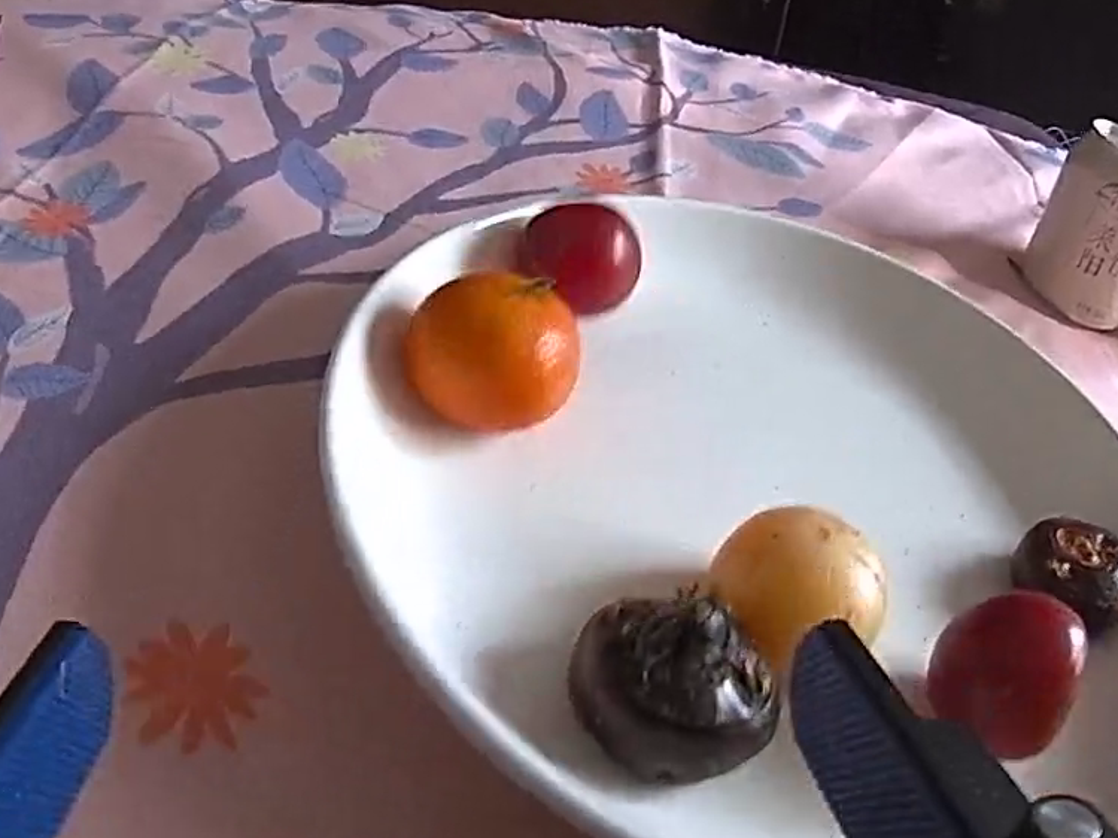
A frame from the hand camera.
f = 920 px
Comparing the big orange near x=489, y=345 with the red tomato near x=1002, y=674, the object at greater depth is the big orange.
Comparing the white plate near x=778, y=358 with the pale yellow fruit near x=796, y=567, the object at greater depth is the white plate.
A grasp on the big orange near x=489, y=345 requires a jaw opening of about 5 cm.
